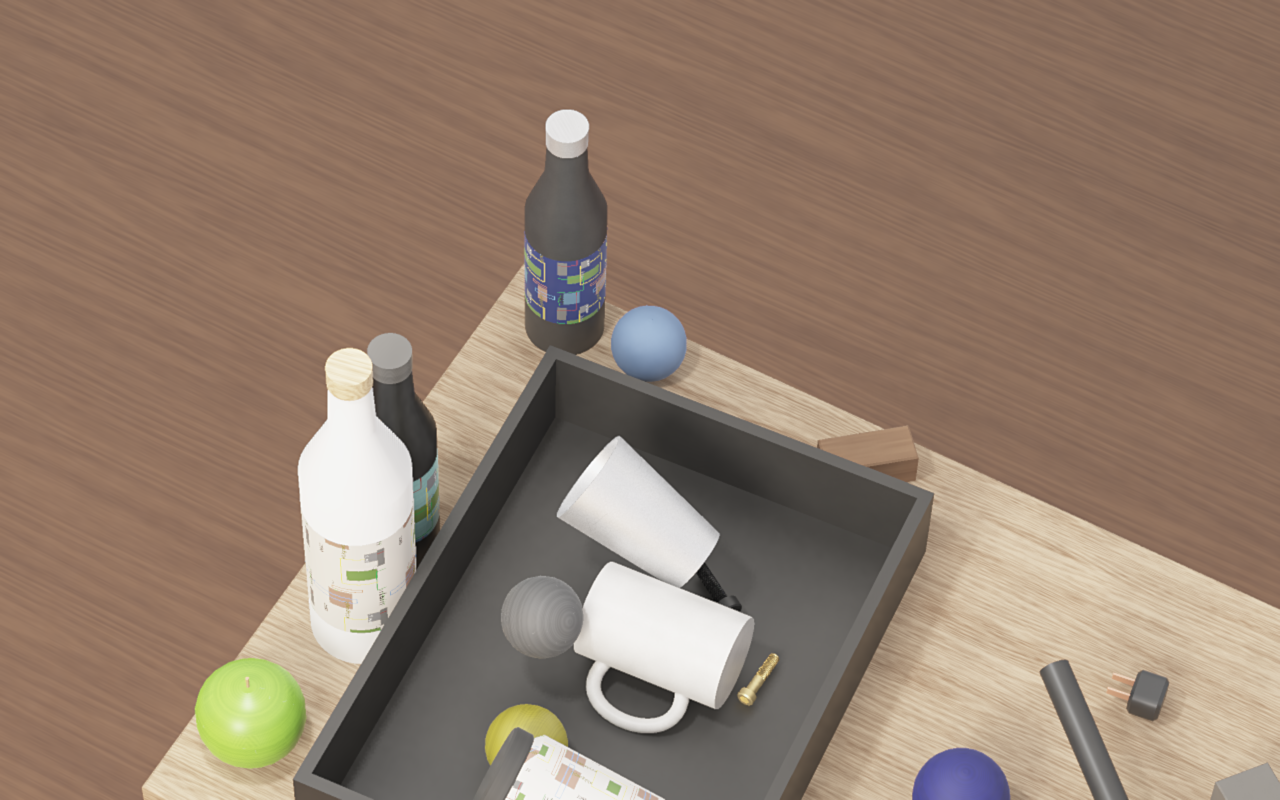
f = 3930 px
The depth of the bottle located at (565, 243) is two hundred eighty-two centimetres.
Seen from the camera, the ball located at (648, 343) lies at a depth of two hundred eighty-seven centimetres.
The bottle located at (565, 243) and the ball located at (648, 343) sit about eleven centimetres from each other.
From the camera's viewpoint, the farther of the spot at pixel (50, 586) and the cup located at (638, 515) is the spot at pixel (50, 586).
